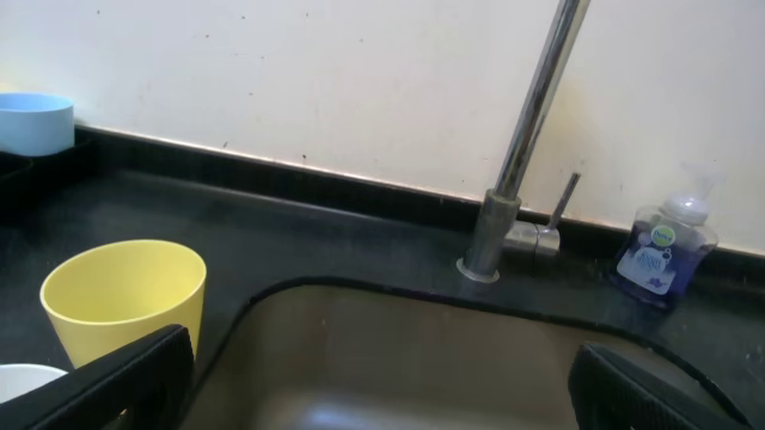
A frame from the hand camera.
Operator: Is less or more of the white cup near <22, 376> found on the photo's left half than on its right half?
A) less B) more
Robot: B
Operator: Which side border of the image, left or right, has less space between it and the white cup near <22, 376>?
A) right B) left
Robot: B
